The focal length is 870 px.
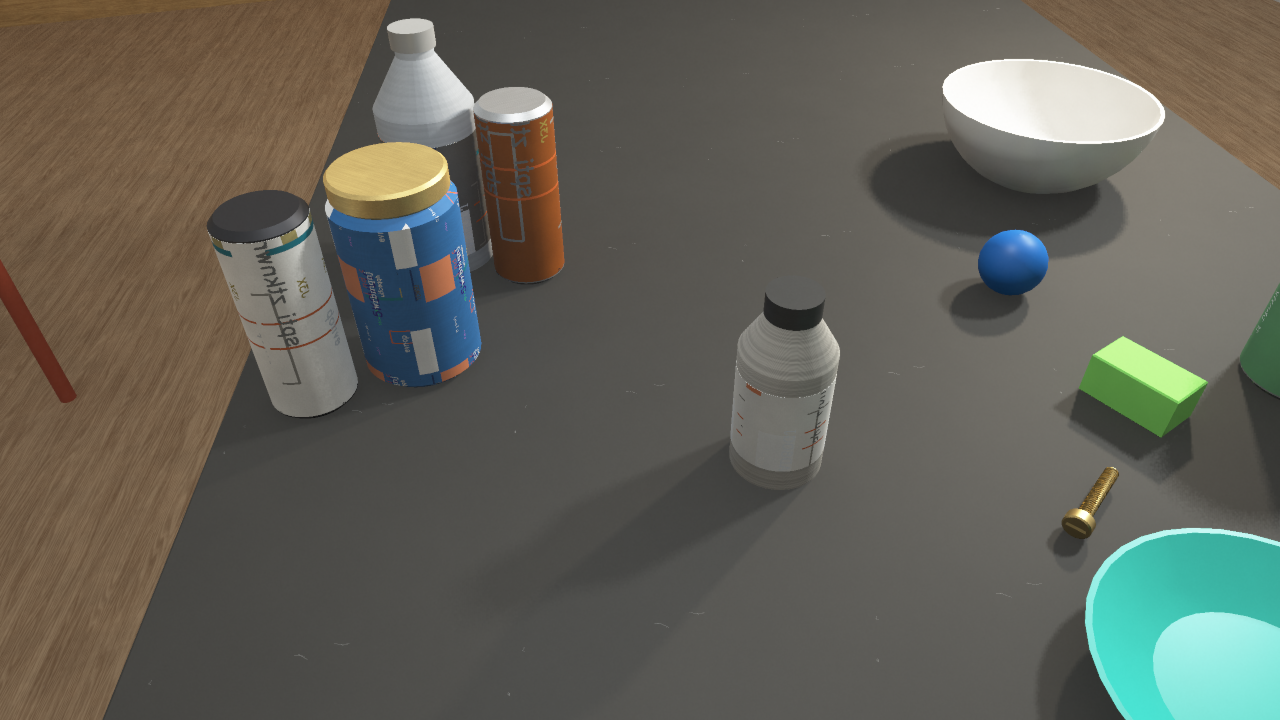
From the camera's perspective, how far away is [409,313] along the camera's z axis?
51.9 centimetres

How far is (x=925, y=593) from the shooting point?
1.436ft

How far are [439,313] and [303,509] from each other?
0.14 metres

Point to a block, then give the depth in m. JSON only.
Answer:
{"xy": [1142, 386], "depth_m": 0.517}

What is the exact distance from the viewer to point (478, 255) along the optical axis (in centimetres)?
66.4

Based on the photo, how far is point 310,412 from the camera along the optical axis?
533 millimetres

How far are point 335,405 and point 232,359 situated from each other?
133.3cm

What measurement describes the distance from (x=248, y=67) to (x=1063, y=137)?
9.253ft

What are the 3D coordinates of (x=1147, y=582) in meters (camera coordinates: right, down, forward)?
(0.247, 0.108, 0.424)

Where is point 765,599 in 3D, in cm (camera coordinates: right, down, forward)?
(6.3, 12.0, 43.6)

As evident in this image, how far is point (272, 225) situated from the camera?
1.511 feet

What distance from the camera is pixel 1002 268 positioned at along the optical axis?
0.61m

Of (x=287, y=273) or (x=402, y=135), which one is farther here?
(x=402, y=135)

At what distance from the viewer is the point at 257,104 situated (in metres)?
2.68

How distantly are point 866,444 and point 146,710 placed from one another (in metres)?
0.39

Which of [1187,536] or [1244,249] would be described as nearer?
[1187,536]

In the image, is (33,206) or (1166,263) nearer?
(1166,263)

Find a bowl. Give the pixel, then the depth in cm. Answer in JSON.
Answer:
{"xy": [1047, 115], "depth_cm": 80.9}

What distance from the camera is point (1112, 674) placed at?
37.9cm
